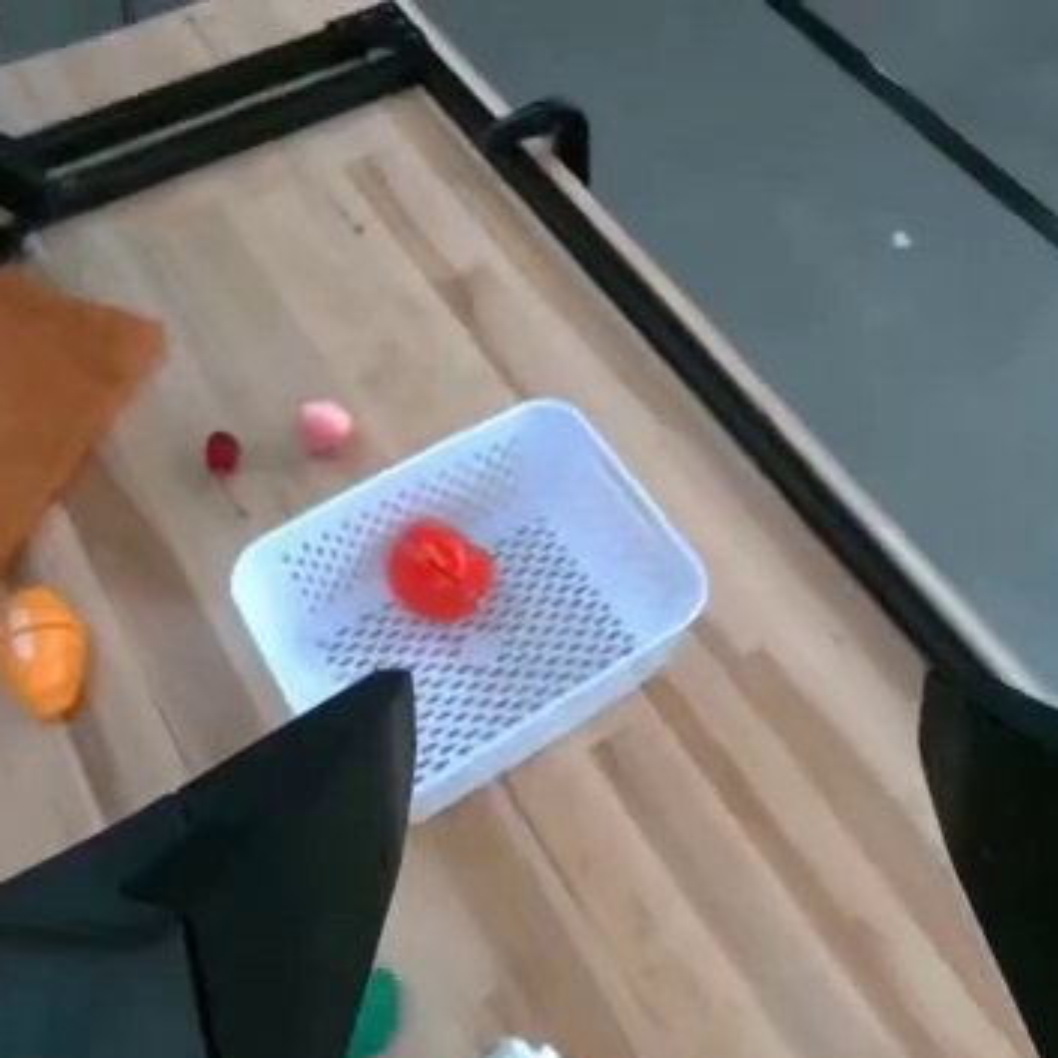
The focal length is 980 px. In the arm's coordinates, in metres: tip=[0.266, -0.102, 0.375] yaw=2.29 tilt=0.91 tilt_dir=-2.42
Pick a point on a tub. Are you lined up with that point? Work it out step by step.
Tub: pixel (564, 615)
Going straight down, the gripper lands at: (609, 1032)
Error right in the picture ~ -0.025 m
Error up in the picture ~ 0.208 m
Picture right, in the arm's axes = (cos(yaw), sin(yaw)) = (cos(2.29), sin(2.29)) = (-0.659, 0.752)
Picture up, in the arm's axes = (-sin(yaw), cos(yaw)) = (-0.752, -0.659)
Move = error right * picture right + error up * picture up = -0.025 * (-0.659, 0.752) + 0.208 * (-0.752, -0.659) = (-0.140, -0.156) m
Goal = tip + move = (0.266, -0.102) + (-0.140, -0.156) = (0.126, -0.258) m
Distance to move = sqrt((-0.140)**2 + (-0.156)**2) = 0.210 m
Lined up (within 0.02 m)? 0.210 >= 0.02, so no
